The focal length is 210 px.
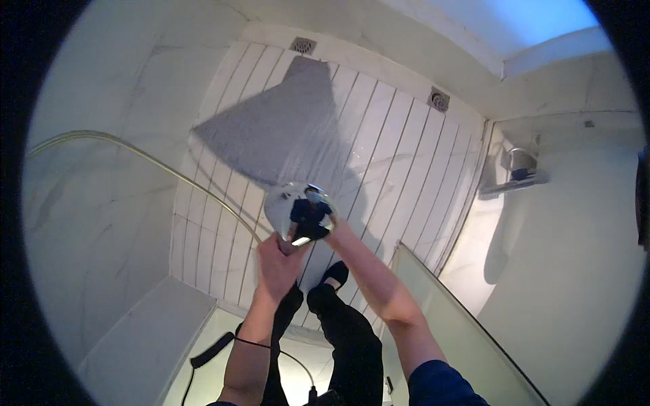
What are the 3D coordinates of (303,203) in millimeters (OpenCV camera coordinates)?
(-48, 5, 298)

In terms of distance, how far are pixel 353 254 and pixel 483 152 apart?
86.9cm

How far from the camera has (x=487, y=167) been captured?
78.6cm

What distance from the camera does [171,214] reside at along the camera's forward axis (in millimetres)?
726

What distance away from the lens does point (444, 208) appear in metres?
0.824

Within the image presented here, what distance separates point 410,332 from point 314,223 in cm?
22.5

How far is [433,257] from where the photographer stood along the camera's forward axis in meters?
0.849

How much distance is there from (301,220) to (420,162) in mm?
629

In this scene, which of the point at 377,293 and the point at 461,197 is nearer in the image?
the point at 377,293

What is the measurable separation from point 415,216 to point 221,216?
0.802 m

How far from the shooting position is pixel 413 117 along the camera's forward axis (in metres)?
0.756

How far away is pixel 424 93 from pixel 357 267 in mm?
785

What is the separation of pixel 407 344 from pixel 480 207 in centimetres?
84.2

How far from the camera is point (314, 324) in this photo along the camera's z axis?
0.880m

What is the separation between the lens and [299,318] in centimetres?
86.5

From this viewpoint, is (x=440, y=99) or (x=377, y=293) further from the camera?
(x=440, y=99)

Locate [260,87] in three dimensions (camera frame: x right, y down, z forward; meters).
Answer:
(-0.294, -0.436, 0.679)

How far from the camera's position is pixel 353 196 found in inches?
30.59

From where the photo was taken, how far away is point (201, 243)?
76.1cm

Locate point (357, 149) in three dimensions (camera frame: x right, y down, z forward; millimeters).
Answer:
(75, -186, 747)
